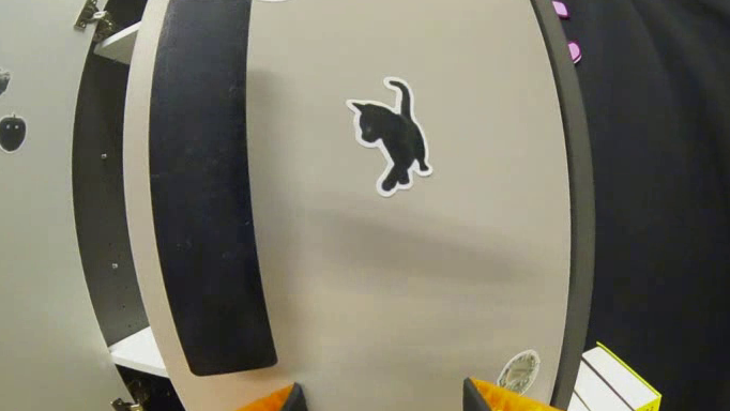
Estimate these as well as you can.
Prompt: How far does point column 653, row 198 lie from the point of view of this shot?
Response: 591 mm

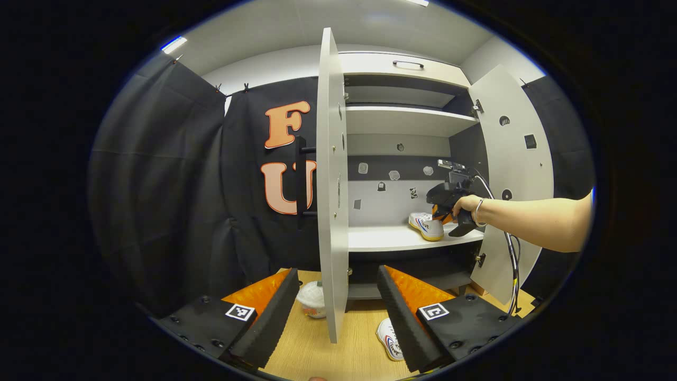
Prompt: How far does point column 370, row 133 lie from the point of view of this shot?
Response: 761 mm

